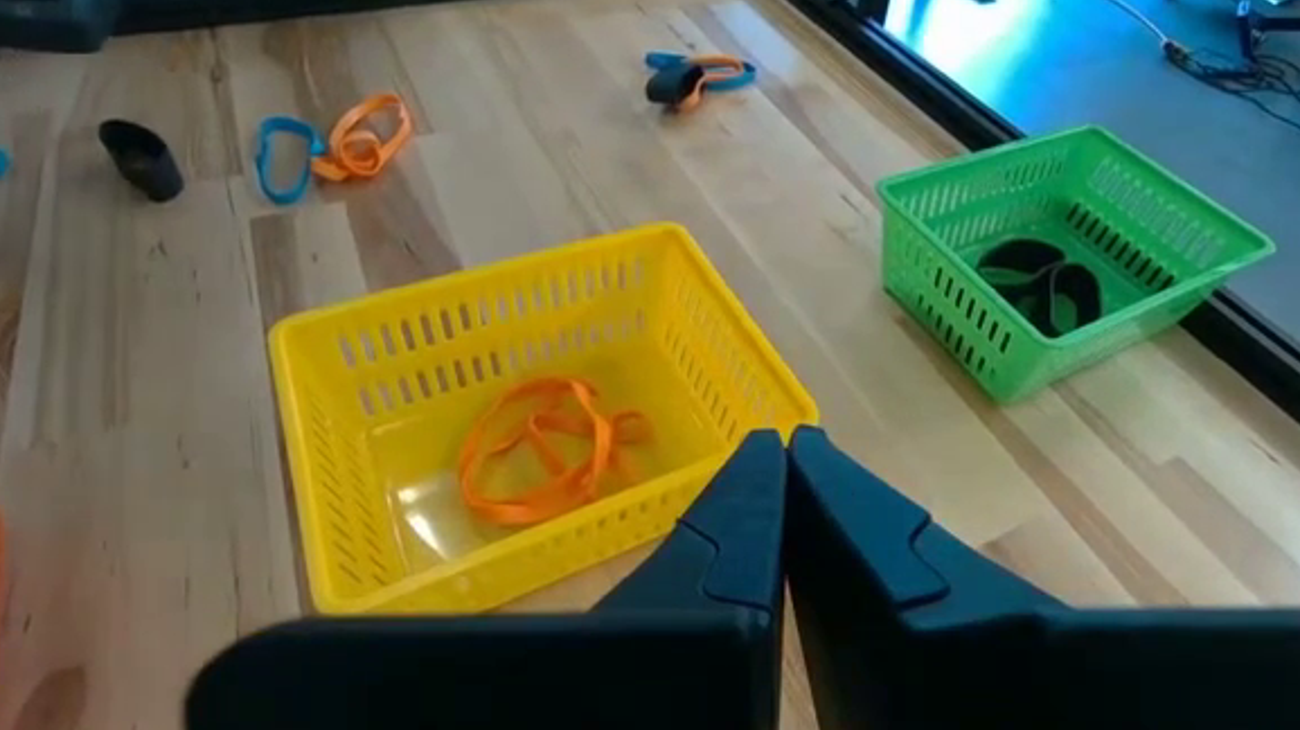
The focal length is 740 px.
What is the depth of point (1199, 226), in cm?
35.1
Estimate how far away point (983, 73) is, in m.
2.477
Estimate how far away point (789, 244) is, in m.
0.387
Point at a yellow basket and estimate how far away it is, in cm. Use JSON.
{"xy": [613, 312], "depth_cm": 30.6}
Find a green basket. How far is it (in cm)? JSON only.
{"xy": [1071, 190], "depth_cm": 40.1}
